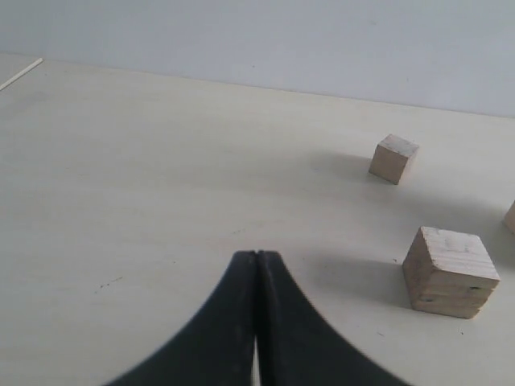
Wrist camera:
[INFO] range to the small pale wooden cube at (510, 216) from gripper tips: 0.415 meters
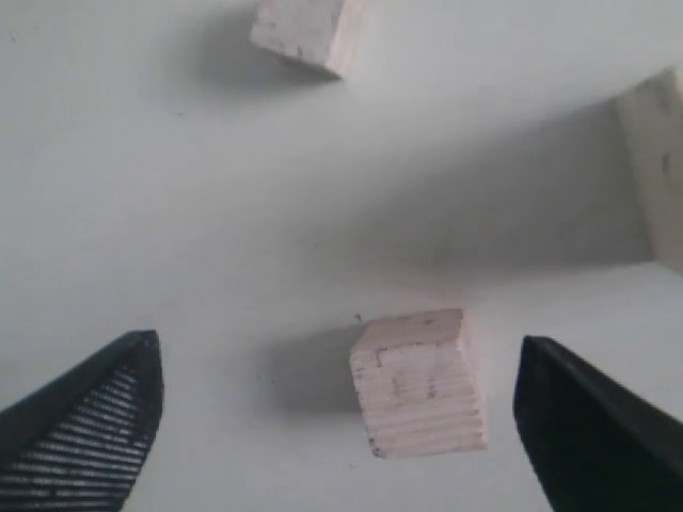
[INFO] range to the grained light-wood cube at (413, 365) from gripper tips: 0.107 meters
